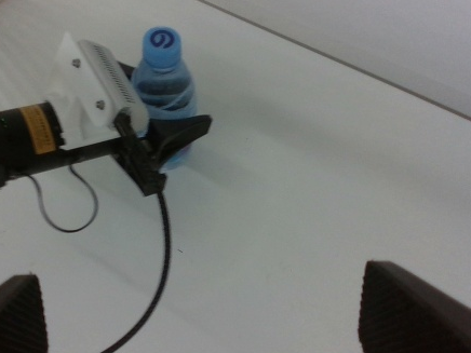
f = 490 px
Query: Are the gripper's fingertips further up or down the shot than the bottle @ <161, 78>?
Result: down
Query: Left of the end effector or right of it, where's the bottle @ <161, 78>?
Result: left
